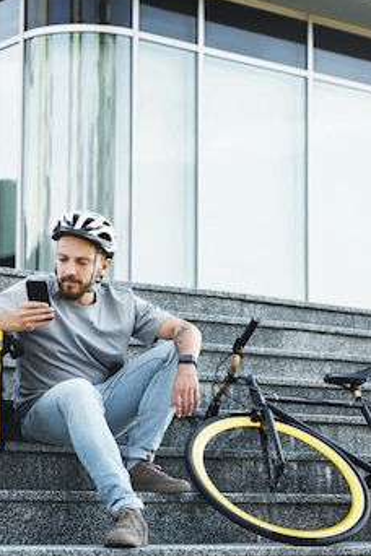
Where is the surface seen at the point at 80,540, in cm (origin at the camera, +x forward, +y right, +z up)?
(580, -43, -107)

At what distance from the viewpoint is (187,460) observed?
6.15 metres

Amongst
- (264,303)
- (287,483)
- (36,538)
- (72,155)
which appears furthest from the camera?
(72,155)

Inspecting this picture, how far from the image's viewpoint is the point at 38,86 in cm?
1260

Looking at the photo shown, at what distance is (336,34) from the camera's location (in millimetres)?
14020

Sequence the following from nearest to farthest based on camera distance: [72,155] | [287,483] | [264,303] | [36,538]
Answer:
[36,538], [287,483], [264,303], [72,155]

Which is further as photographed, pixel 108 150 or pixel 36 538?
pixel 108 150

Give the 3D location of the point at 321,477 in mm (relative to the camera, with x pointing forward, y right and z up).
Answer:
(6919, 658, -966)

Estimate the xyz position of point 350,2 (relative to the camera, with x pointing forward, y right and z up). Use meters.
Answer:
(13.33, 1.53, 2.55)

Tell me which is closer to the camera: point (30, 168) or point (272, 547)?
point (272, 547)

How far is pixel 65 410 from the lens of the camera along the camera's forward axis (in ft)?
19.3

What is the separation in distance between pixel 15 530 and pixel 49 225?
685 cm

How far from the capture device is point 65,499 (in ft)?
19.0

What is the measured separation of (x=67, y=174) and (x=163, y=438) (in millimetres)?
5807

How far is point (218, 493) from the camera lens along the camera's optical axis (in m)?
6.04

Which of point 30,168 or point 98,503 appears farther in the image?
point 30,168

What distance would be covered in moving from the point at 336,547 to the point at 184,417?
3.11 feet

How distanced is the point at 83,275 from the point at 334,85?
8.05 meters

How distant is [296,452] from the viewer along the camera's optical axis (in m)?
6.91

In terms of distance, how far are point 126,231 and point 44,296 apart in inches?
246

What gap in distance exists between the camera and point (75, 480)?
6.29 m

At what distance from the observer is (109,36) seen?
1261cm

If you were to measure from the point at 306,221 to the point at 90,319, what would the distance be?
7461mm
